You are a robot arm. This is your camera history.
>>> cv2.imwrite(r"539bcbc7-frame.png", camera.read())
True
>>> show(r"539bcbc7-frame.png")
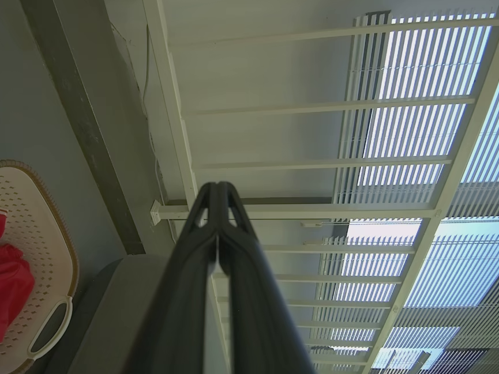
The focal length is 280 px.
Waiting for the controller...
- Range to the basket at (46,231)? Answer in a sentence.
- The camera is separated from the basket at (46,231) by 44.8cm.
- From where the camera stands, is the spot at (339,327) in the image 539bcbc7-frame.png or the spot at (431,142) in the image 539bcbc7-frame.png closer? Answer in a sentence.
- Checking the spot at (339,327) in the image 539bcbc7-frame.png against the spot at (431,142) in the image 539bcbc7-frame.png, the one with less depth is the spot at (431,142) in the image 539bcbc7-frame.png.
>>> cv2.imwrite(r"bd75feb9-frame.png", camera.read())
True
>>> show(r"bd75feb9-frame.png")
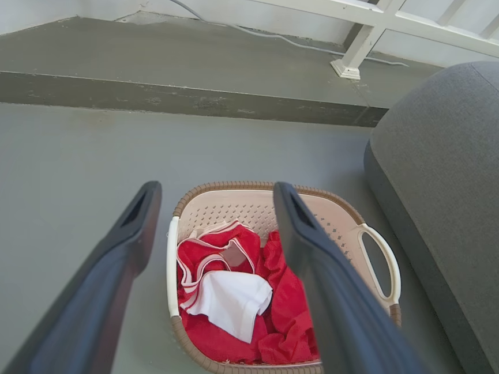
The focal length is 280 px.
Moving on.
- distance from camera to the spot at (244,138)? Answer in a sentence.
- The spot at (244,138) appears at a camera distance of 65.1cm.
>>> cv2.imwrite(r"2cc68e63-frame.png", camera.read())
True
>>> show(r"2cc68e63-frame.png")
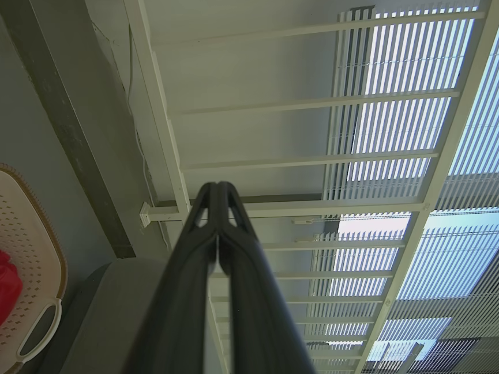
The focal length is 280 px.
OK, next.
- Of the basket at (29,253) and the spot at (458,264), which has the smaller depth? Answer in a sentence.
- Looking at the basket at (29,253) and the spot at (458,264), the camera sits closer to the basket at (29,253).
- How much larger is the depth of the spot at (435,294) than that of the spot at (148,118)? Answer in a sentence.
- Taking the spot at (148,118) as the reference, the spot at (435,294) is farther away by 57.7cm.
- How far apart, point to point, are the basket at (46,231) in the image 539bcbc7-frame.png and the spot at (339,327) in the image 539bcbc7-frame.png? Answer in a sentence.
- Measured point to point, the basket at (46,231) in the image 539bcbc7-frame.png and the spot at (339,327) in the image 539bcbc7-frame.png are 147.2cm apart.
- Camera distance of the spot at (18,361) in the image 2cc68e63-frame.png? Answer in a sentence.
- The image puts the spot at (18,361) in the image 2cc68e63-frame.png at a depth of 35.8cm.
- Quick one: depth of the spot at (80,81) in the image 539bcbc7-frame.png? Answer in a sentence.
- The spot at (80,81) in the image 539bcbc7-frame.png sits 59.3cm from the camera.
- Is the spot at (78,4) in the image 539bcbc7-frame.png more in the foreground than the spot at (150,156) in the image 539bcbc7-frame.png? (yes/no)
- Yes.
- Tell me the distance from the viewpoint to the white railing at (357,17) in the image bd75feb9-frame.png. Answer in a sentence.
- The white railing at (357,17) in the image bd75feb9-frame.png has a depth from the camera of 70.1cm.
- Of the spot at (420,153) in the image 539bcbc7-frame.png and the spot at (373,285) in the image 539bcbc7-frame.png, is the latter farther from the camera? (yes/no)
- Yes.
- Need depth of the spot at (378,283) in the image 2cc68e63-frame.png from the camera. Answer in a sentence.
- Measured from the camera, the spot at (378,283) in the image 2cc68e63-frame.png is 138.8cm away.
